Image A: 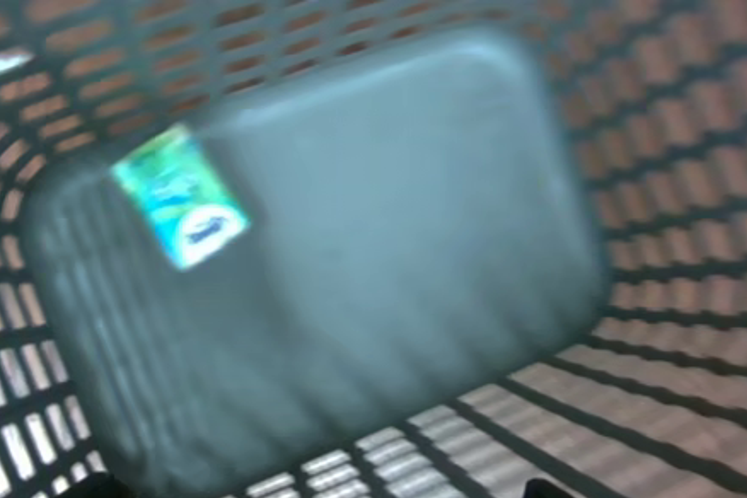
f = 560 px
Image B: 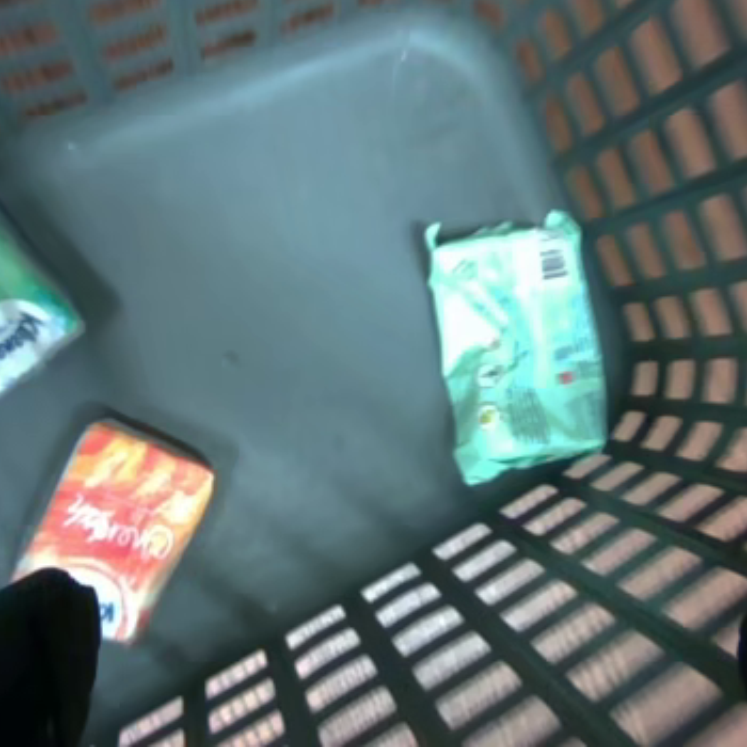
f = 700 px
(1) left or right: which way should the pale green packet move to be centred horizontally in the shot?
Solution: Left.
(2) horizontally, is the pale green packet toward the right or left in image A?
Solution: Left.
